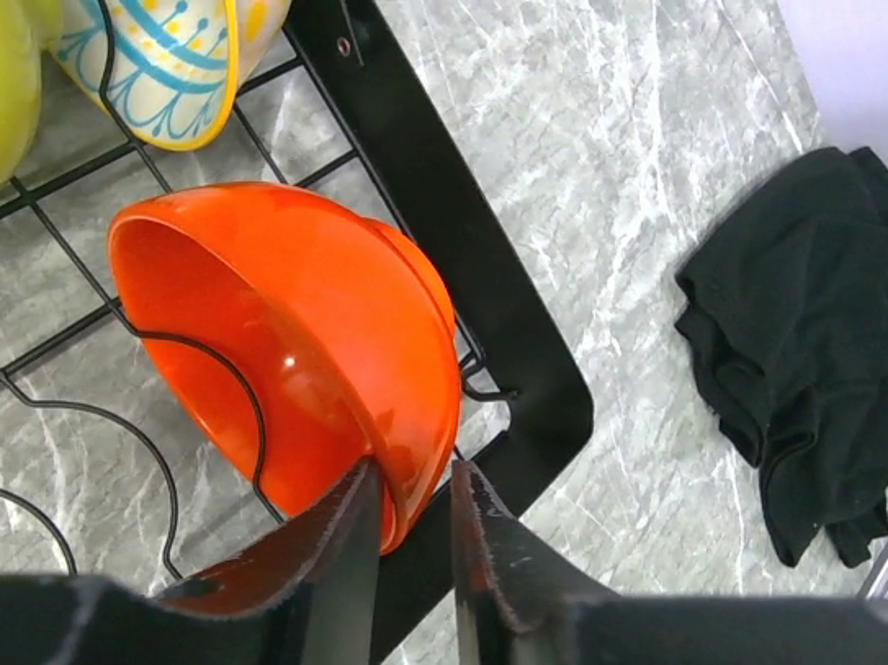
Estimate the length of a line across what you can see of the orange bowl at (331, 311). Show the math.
True size ≈ 8.8 cm
Opposite edges: (200, 188), (433, 489)
Apparent size = √((433 - 200)² + (489 - 188)²) = 381 px
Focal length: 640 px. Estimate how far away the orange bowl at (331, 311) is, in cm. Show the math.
Distance = focal length · true size / apparent size = 640 · 8.8 / 381 = 14.8 cm
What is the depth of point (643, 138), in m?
0.348
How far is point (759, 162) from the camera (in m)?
0.401
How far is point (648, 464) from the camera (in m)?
0.346
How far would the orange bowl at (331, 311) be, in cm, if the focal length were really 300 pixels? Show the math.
Distance = focal length · true size / apparent size = 300 · 8.8 / 381 = 6.9 cm
